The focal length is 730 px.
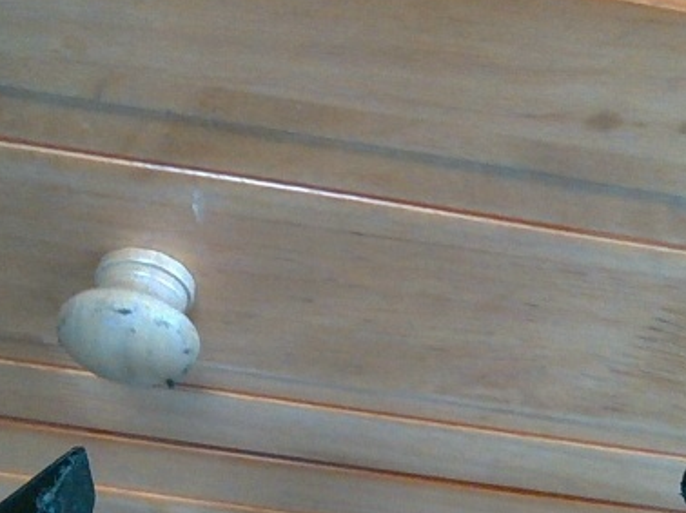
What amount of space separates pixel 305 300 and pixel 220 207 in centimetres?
2.8

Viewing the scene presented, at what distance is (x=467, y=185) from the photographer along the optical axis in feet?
0.380

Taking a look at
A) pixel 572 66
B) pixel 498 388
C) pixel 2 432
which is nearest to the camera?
pixel 572 66

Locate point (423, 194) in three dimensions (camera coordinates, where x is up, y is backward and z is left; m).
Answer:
(0.010, -0.118, -0.013)

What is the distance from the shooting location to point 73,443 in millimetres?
198

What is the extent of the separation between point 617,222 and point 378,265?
41 millimetres

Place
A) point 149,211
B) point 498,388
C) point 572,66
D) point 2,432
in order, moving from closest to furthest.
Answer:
point 572,66 < point 149,211 < point 498,388 < point 2,432

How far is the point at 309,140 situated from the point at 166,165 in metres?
0.024

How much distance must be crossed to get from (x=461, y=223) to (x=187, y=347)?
0.053m

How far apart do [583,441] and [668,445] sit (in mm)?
20

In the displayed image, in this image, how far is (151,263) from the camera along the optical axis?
13.1 centimetres

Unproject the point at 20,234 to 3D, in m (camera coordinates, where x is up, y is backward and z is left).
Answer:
(0.004, -0.130, 0.059)

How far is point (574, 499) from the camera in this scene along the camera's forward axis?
0.670 feet

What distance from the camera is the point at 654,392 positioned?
0.513 feet

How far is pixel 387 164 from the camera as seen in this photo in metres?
0.114

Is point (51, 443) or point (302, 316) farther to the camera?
point (51, 443)

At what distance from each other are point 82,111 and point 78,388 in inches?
3.42

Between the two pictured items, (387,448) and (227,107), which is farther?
(387,448)

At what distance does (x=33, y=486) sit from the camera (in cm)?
8.5

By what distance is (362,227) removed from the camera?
0.124 m

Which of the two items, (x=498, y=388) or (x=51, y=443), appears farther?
(x=51, y=443)

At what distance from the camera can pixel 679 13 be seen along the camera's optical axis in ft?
0.305

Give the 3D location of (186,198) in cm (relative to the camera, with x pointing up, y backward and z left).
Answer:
(1.0, -12.2, 2.6)
